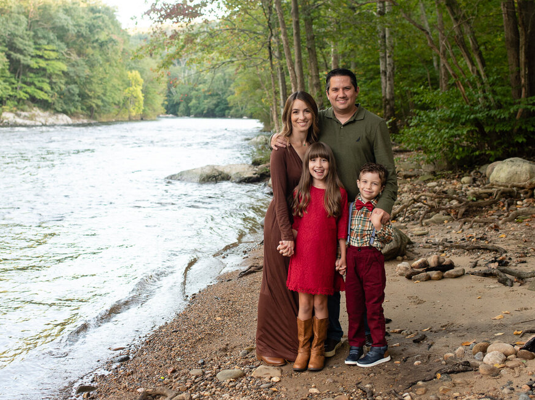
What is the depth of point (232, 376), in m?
3.592
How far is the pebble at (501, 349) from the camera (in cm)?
299.8
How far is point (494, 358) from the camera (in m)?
2.920
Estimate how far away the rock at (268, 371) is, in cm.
348.0
